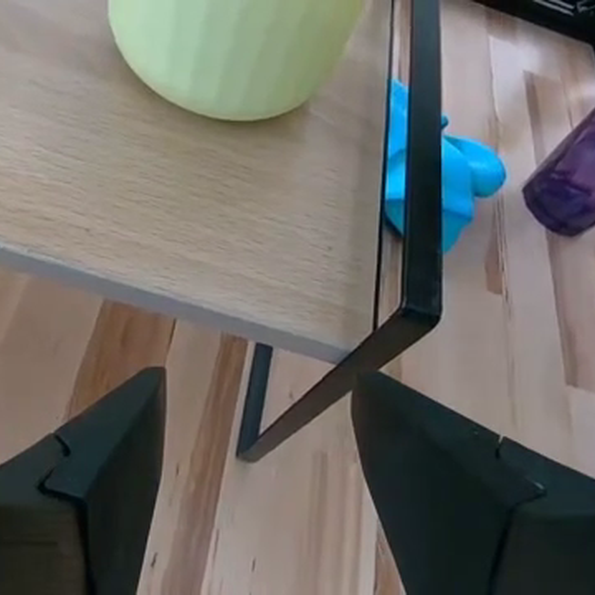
Seen from the wrist camera, the yellow mug sits off the gripper axis vertically, at 0.070 metres up.
Lining my fingers up with the yellow mug takes a sideways move of 0.005 metres to the left.
Measured along the approach axis, the fingertips are short of the yellow mug by 0.082 metres.
